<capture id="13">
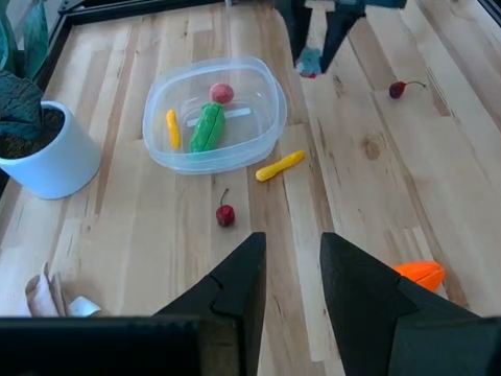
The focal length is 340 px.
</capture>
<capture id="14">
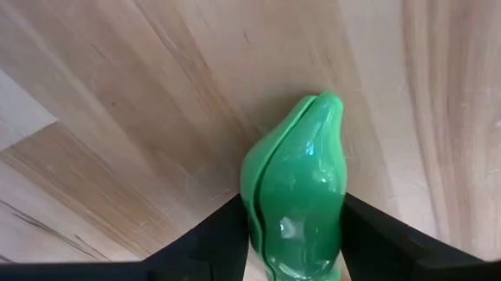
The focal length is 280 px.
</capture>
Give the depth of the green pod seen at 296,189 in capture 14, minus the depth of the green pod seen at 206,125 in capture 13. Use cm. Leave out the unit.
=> -35.2
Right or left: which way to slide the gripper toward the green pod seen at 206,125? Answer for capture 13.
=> left
